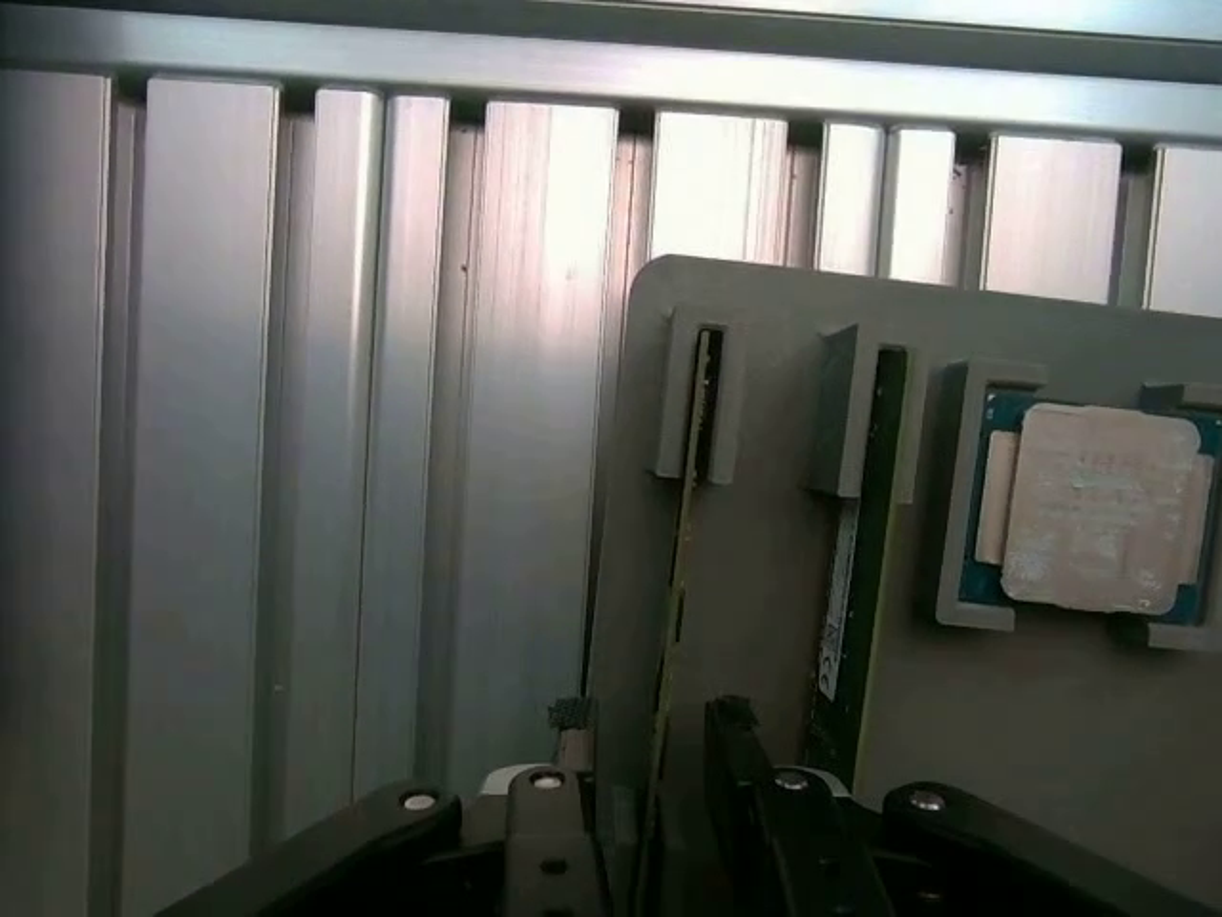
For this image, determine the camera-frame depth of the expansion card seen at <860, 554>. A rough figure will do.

15 cm

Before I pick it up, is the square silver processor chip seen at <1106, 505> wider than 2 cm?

Yes

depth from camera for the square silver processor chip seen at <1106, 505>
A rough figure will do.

16 cm

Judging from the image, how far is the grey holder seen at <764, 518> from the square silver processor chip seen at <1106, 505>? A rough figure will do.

7 cm

